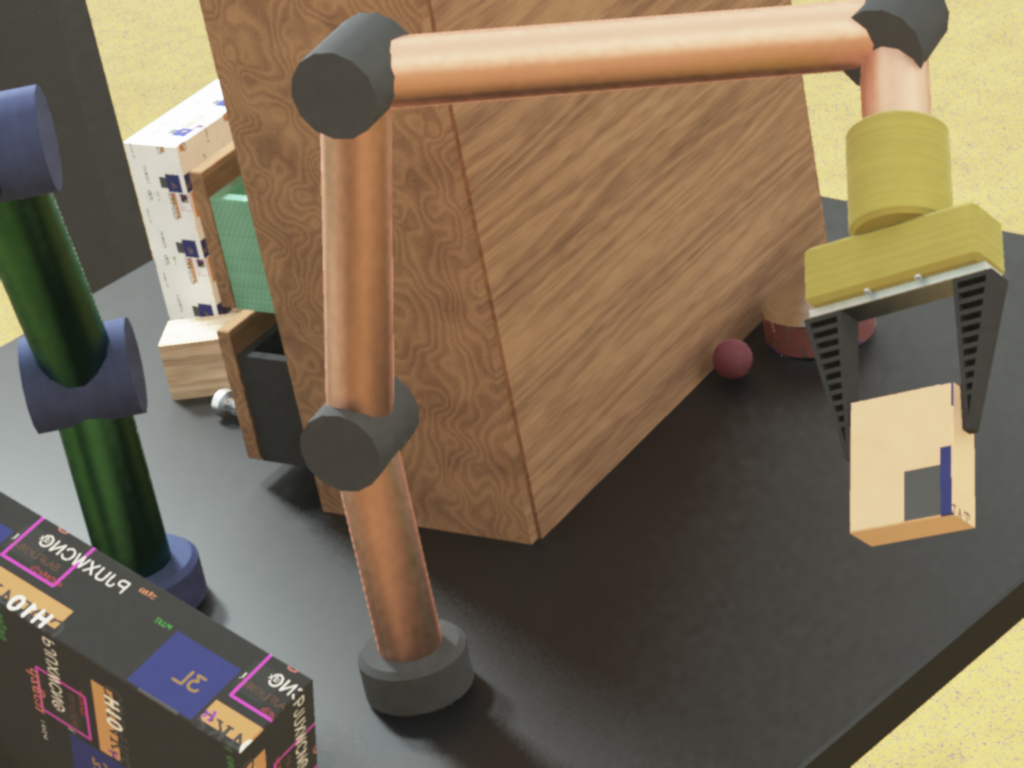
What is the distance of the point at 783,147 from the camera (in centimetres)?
239.1

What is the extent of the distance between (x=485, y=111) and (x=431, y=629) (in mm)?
348

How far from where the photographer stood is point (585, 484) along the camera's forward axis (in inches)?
86.42

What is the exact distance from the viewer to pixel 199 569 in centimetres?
215.5

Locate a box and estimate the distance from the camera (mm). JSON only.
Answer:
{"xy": [910, 466], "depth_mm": 1745}

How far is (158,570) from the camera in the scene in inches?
84.26

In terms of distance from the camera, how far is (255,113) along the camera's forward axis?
6.855 ft

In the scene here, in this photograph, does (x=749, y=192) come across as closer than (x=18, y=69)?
Yes

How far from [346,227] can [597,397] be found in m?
0.42

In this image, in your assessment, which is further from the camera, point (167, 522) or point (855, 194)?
point (167, 522)

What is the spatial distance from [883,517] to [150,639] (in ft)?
1.56

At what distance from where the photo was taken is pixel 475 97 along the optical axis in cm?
180.0

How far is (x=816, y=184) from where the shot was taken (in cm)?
244.4

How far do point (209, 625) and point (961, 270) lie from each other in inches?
21.12

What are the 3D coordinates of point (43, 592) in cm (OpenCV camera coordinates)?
(-22.8, 10.2, 148.9)

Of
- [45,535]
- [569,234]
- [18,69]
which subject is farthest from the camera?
[18,69]

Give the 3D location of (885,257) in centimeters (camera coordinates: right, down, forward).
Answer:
(22.0, -7.4, 180.0)

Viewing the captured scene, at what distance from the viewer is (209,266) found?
2.45 m
